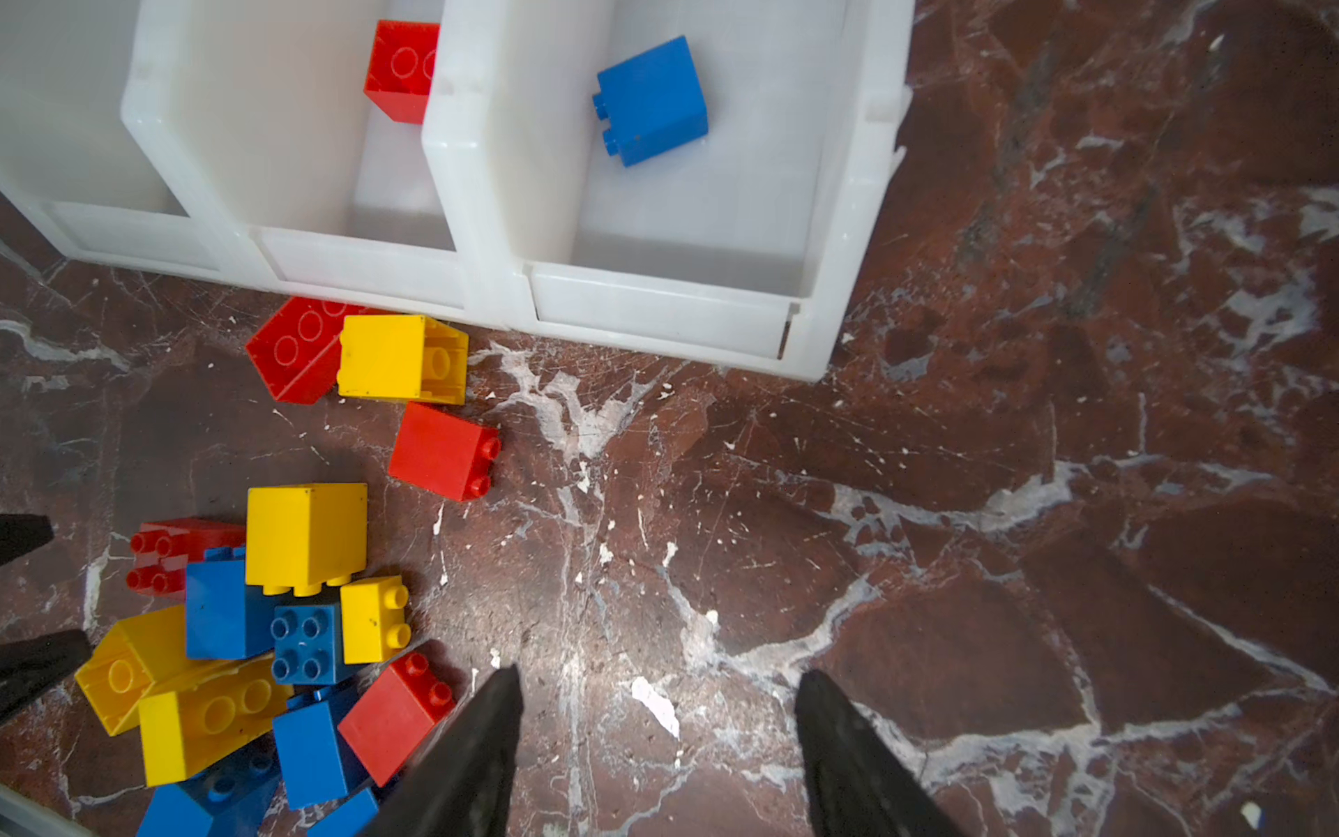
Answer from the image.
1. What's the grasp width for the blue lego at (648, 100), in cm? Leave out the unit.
4
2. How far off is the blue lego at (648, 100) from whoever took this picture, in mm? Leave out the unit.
191
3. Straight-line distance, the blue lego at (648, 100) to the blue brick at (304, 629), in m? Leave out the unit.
0.25
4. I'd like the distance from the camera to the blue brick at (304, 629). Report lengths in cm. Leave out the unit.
20
